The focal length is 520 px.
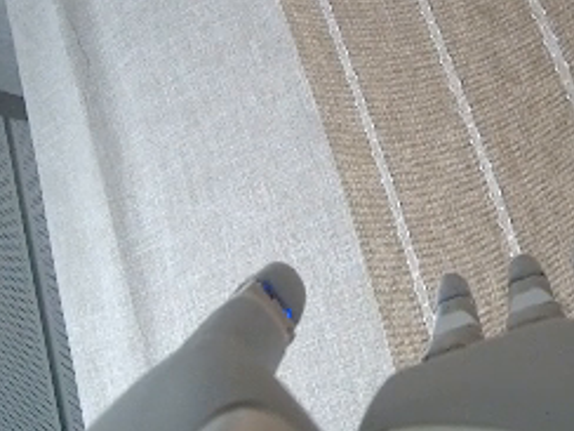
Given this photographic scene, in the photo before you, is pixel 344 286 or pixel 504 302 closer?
pixel 504 302

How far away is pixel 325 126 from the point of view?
59.1cm

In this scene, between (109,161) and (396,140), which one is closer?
(396,140)

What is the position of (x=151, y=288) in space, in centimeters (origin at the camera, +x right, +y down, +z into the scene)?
(-15.5, 8.2, 70.0)

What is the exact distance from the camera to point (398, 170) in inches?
21.29

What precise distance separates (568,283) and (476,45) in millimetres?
240

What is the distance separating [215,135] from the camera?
0.670m

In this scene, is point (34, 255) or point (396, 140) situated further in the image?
point (34, 255)

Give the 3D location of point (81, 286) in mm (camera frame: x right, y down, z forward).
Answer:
(-252, 84, 763)

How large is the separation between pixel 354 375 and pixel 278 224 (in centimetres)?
17.6

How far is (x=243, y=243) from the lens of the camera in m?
0.635

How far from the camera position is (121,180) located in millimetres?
742

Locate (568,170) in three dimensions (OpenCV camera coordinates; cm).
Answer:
(26.7, -4.0, 45.0)

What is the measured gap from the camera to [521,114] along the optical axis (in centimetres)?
47.8

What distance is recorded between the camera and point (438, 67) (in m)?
0.527

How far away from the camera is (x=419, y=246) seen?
52.1 cm

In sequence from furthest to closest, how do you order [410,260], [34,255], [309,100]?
[34,255]
[309,100]
[410,260]

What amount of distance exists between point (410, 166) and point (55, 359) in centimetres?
120.6

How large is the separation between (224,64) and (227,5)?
69 mm

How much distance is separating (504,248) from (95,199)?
535mm

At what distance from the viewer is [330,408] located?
21.94 inches

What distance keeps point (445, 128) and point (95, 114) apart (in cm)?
48.3

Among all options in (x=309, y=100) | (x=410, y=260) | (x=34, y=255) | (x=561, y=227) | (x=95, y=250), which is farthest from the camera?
(x=34, y=255)
